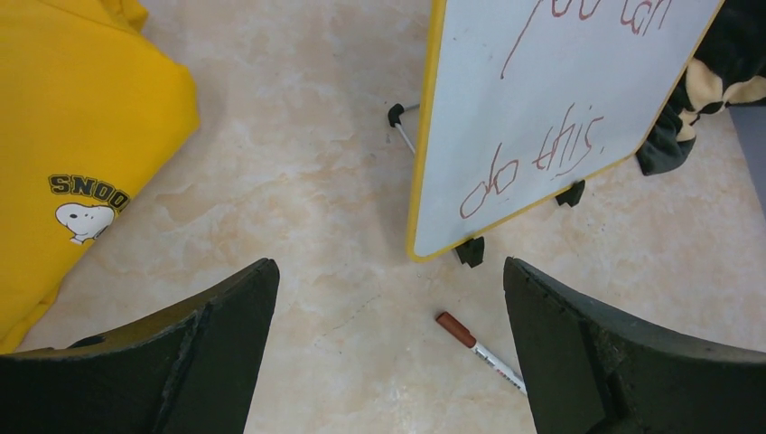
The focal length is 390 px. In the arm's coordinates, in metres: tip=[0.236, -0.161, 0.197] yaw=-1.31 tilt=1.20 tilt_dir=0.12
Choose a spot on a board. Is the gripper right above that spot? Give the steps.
Board: pixel (551, 77)
Going straight down, the gripper lands at: (308, 306)
Offset right in the image ≈ 0.137 m
Offset up in the image ≈ 0.153 m
Image right, in the arm's axes = (cos(yaw), sin(yaw)) = (cos(-1.31), sin(-1.31)) = (0.258, -0.966)
Image up, in the arm's axes = (-sin(yaw), cos(yaw)) = (0.966, 0.258)
Move = offset right * image right + offset up * image up = 0.137 * (0.258, -0.966) + 0.153 * (0.966, 0.258) = (0.183, -0.093) m
Target = tip + move = (0.236, -0.161) + (0.183, -0.093) = (0.419, -0.254) m
Length of the move = sqrt(0.183^2 + (-0.093)^2) = 0.205 m
Lined up (within 0.02 m)? 0.205 >= 0.02, so no
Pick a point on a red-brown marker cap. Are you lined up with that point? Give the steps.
Red-brown marker cap: pixel (445, 320)
Going straight down, the gripper lands at: (308, 306)
Offset right in the image ≈ 0.120 m
Offset up in the image ≈ -0.008 m
Image right, in the arm's axes = (cos(yaw), sin(yaw)) = (cos(-1.31), sin(-1.31)) = (0.258, -0.966)
Image up, in the arm's axes = (-sin(yaw), cos(yaw)) = (0.966, 0.258)
Move = offset right * image right + offset up * image up = 0.120 * (0.258, -0.966) + (-0.008) * (0.966, 0.258) = (0.023, -0.118) m
Target = tip + move = (0.236, -0.161) + (0.023, -0.118) = (0.259, -0.279) m
Length of the move = sqrt(0.023^2 + (-0.118)^2) = 0.120 m
Lined up (within 0.02 m)? 0.120 >= 0.02, so no
